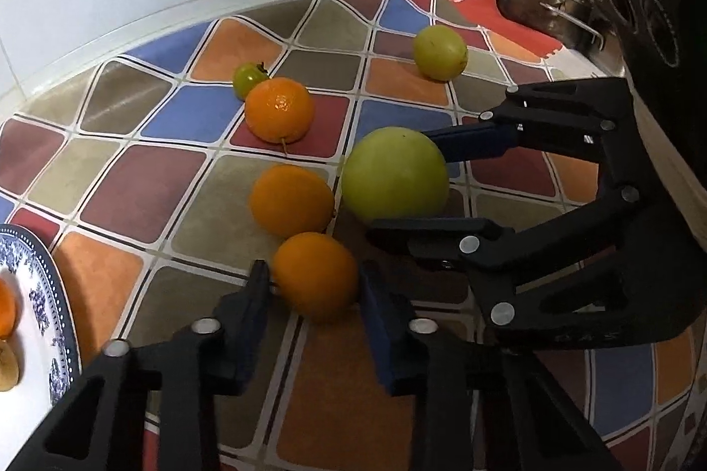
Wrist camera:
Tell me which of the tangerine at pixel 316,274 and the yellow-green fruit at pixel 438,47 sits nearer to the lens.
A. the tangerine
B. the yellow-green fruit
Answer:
A.
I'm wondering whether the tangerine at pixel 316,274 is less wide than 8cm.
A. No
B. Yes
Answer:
B.
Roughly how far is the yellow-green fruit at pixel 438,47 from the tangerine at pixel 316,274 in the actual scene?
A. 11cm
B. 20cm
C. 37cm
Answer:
B.
